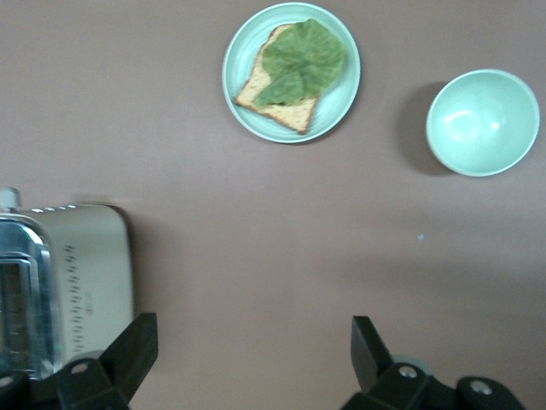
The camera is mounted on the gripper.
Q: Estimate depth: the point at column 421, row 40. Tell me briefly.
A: Maybe 47.4 cm.
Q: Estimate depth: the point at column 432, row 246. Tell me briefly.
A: Maybe 49.7 cm.
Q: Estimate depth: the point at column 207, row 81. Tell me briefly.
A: Maybe 51.7 cm.
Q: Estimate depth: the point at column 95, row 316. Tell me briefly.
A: Maybe 45.8 cm.
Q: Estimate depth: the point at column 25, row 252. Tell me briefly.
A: Maybe 38.5 cm.
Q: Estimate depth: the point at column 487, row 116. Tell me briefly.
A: Maybe 46.0 cm.
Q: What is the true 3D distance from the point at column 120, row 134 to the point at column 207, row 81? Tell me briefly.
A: My estimate is 17.0 cm.
